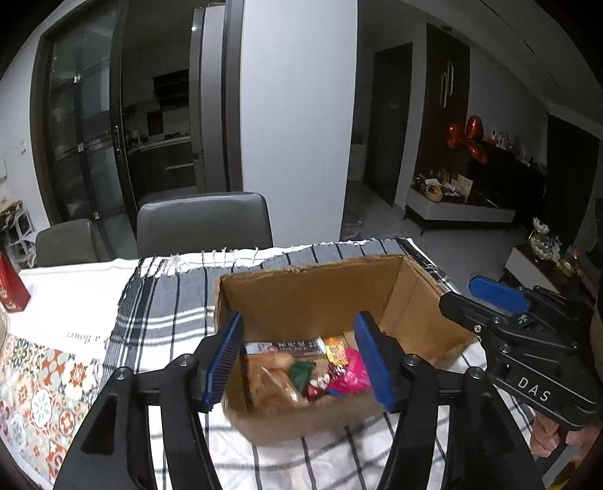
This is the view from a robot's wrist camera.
what is distance of the cardboard box seen at (320, 290) to the camera
[1] 6.1 inches
[2] 17.6 inches
[3] 10.4 inches
[4] 3.6 inches
[3] 10.4 inches
Does the camera see the pale biscuit packet seen at (275, 381) from a shorter distance than the plaid cloth seen at (166, 309)?
[1] Yes
[2] No
[1] Yes
Estimate, in the real 3D scene, the distance from point (350, 429) to the flat dark packet seen at (298, 345).
[1] 18.7 inches
[2] 10.1 inches
[3] 5.4 inches
[3] 5.4 inches
